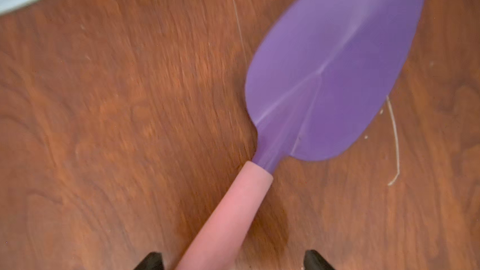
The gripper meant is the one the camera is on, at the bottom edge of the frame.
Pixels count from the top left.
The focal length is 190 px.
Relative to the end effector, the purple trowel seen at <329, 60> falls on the right.
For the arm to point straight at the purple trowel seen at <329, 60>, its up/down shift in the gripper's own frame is 84 mm up.
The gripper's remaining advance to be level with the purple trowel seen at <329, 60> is 61 mm.
